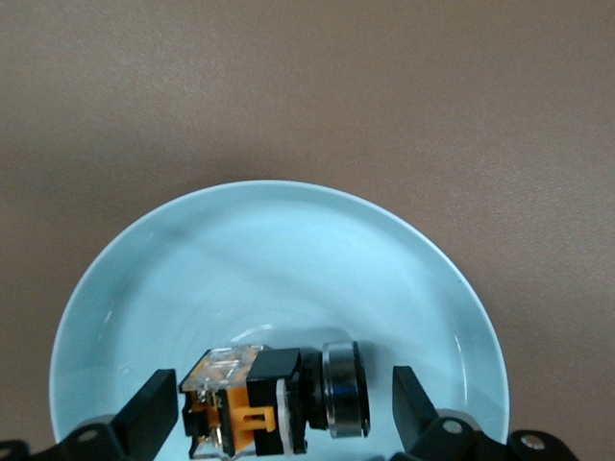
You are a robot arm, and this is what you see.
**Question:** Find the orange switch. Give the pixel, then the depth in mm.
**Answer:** x=274, y=400, 129 mm

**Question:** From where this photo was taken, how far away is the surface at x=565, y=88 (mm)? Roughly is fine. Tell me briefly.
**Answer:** About 144 mm.

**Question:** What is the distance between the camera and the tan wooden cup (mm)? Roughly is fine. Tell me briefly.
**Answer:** There isn't a tan wooden cup in this view.

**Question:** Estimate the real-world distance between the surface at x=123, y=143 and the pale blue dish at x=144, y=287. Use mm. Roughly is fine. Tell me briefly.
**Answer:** ~63 mm

